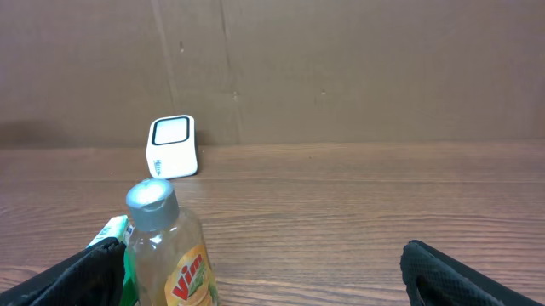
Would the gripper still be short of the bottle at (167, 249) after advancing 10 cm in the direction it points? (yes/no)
No.

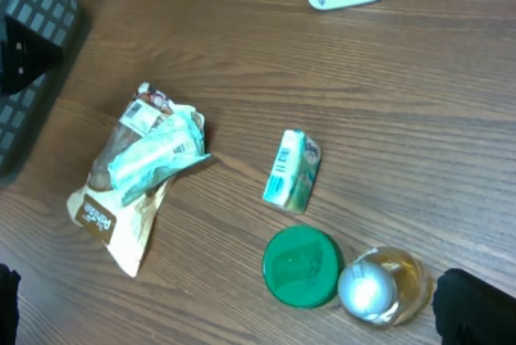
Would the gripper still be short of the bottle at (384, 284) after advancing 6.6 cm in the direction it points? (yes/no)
Yes.

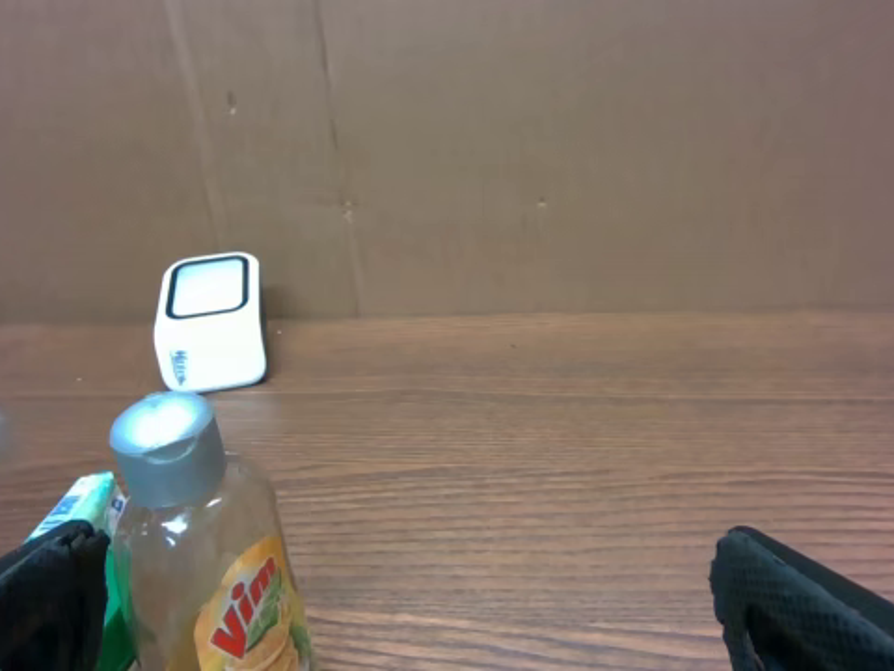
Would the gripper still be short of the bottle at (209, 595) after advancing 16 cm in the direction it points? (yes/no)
No.

